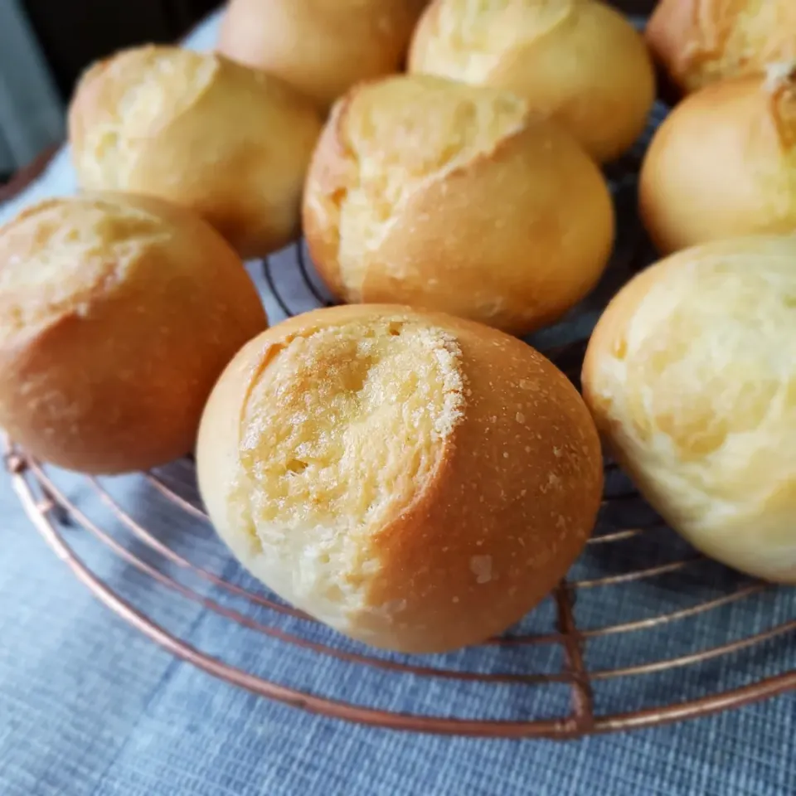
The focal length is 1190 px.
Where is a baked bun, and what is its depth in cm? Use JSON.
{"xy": [400, 472], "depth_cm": 22.3}
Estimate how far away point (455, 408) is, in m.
0.22
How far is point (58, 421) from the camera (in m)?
0.26
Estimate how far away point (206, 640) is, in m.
0.28
